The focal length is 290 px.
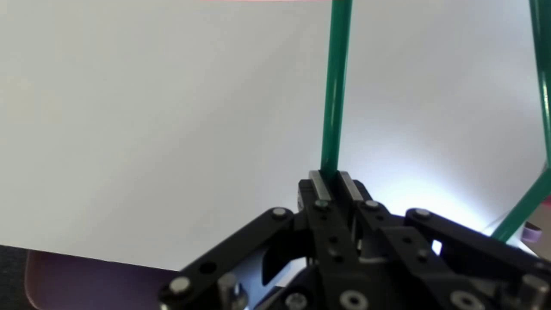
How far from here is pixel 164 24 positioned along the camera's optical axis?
21.7 cm

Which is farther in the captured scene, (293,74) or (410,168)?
(410,168)

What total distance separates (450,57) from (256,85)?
10.64 inches

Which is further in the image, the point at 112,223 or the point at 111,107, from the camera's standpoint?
the point at 112,223

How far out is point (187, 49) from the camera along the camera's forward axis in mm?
236

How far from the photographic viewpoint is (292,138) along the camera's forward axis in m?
0.358

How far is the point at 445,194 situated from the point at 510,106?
0.257 metres

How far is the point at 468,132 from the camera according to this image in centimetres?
54.8

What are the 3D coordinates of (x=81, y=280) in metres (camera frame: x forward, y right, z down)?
(0.366, -0.236, 0.157)

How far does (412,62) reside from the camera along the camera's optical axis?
356mm

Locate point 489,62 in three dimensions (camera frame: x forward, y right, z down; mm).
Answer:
(424, 314, -132)

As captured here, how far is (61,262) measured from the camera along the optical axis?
1.130 feet

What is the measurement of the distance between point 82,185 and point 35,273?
151 millimetres

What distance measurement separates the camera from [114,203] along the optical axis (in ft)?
1.019

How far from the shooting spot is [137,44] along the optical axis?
21.8 cm

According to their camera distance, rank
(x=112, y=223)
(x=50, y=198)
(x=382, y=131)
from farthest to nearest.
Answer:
1. (x=382, y=131)
2. (x=112, y=223)
3. (x=50, y=198)

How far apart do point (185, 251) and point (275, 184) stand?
163 mm

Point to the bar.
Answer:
[335,86]
